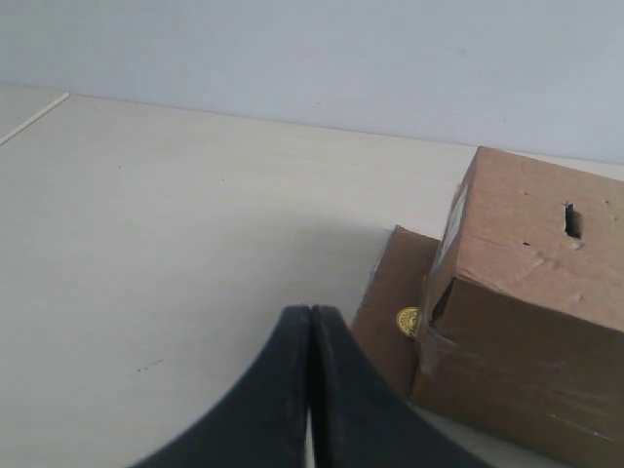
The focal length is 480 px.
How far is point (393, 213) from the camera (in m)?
0.518
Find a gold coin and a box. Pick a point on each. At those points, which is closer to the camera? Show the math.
Gold coin: pixel (408, 316), depth ≈ 38.0 cm
Box: pixel (521, 336), depth ≈ 26.6 cm
Compare the depths: 26.6 < 38.0
Closer: box
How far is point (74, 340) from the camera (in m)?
0.340
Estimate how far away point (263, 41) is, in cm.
62.7
